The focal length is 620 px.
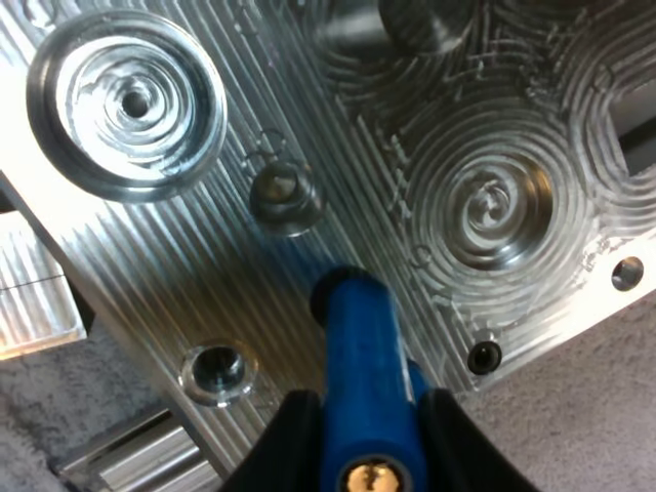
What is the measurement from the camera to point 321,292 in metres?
0.157

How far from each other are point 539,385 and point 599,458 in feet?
0.169

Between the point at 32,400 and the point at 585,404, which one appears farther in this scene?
the point at 585,404

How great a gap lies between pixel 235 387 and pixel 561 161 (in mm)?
102

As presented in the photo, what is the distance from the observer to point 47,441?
0.700 ft

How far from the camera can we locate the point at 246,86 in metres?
0.139

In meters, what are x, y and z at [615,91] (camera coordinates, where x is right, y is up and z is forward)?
(0.072, 0.042, 0.161)

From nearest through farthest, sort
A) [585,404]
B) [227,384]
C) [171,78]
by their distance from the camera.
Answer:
[171,78]
[227,384]
[585,404]

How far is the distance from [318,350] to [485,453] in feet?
0.279

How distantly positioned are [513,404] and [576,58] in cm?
14.8

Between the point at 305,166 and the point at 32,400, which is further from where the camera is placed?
the point at 32,400

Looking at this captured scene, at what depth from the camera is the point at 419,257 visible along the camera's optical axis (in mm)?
161

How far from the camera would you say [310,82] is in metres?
0.142

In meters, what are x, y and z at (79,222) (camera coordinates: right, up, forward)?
(-0.057, 0.007, 0.140)

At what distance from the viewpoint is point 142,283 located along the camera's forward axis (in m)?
0.147

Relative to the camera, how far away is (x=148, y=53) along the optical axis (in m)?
0.134

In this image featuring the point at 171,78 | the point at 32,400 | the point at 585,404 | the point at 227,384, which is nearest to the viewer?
the point at 171,78

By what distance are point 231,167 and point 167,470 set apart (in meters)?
0.113

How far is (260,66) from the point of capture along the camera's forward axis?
13.8 centimetres

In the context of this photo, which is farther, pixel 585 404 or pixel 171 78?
pixel 585 404

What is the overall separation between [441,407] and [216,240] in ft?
0.245

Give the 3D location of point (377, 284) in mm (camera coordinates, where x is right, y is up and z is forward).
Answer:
(11, -7, 157)

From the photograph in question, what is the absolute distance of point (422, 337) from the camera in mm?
169
